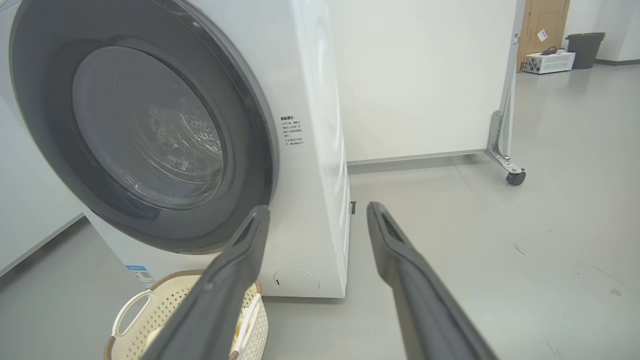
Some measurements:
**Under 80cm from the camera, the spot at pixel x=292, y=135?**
Yes.

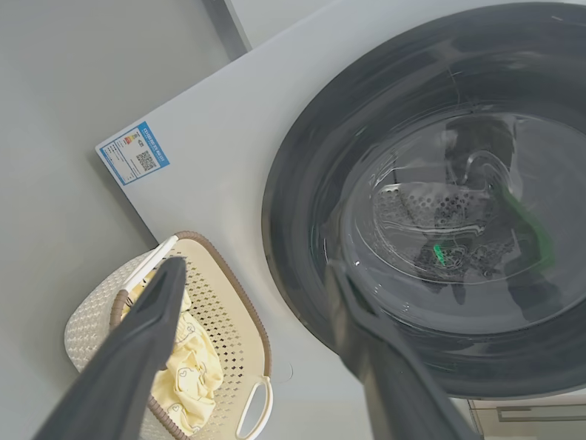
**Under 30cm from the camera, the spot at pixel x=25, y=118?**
No.

